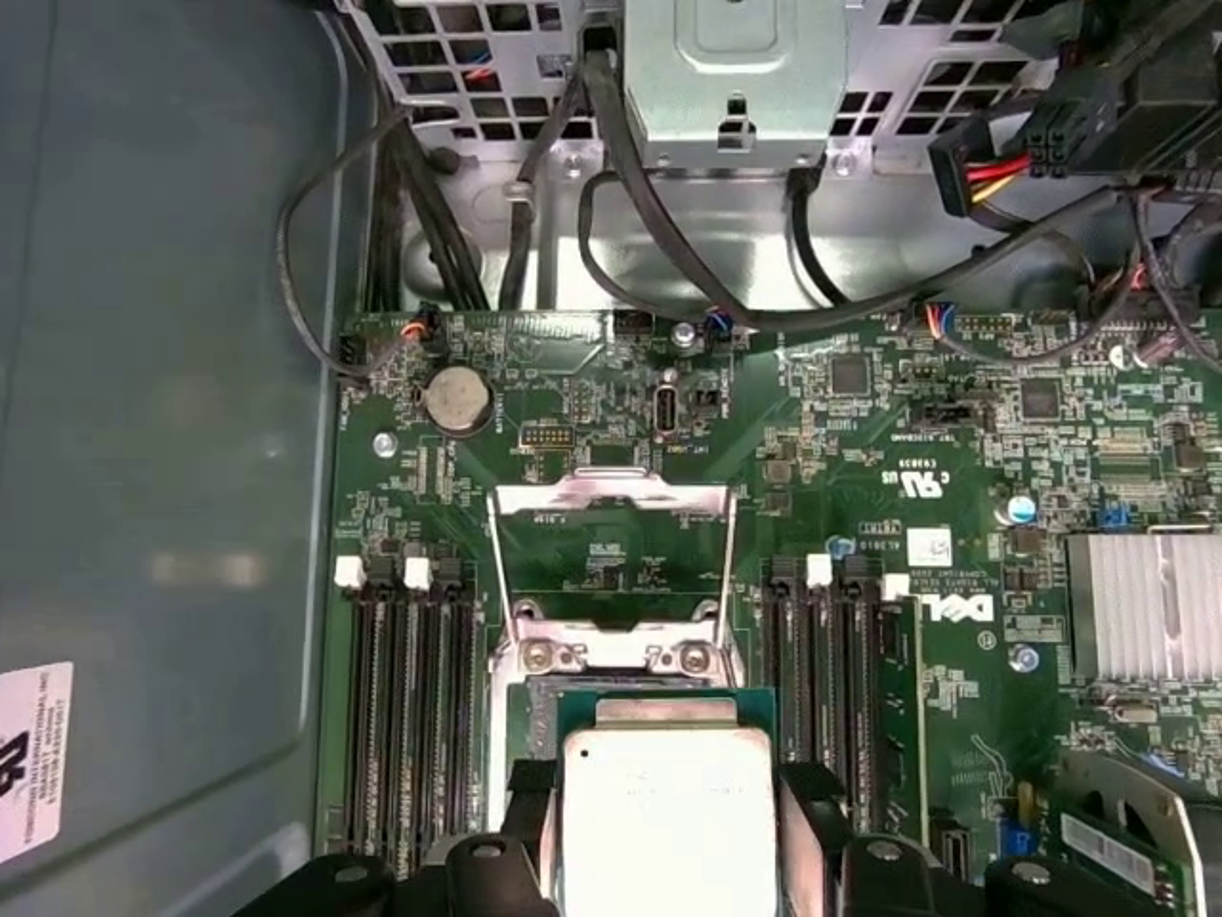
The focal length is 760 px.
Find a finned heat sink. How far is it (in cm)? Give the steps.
Pixel: (1142, 602)
Endpoints: (1145, 533), (1145, 681)
Size in pixels = 681 - 533 = 148 px
Real size ≈ 4.2 cm
Depth = focal length * real size / size in pixels = 760 * 4.2 / 148 = 21.6 cm
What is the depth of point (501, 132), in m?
0.25
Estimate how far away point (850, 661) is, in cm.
22.1
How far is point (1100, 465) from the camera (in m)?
0.23
